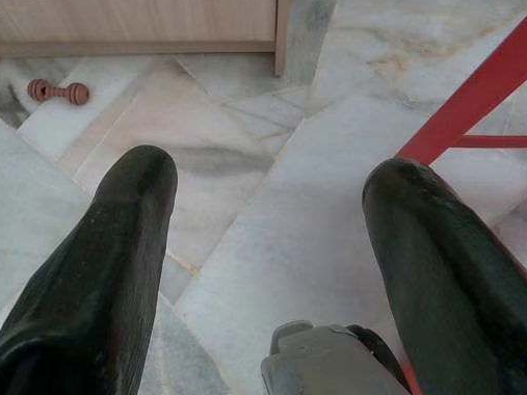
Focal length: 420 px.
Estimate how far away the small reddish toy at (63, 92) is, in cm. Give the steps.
True size: about 11.9 cm
Edge pixels: (27, 89), (88, 95)
Apparent size = sqrt((88 - 27)^2 + (95 - 89)^2) = 61 px
Distance from the camera = focal length * true size / apparent size = 420 * 11.9 / 61 = 81.9 cm
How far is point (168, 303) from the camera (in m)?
0.61
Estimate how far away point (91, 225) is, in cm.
6.7
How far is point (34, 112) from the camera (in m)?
0.79
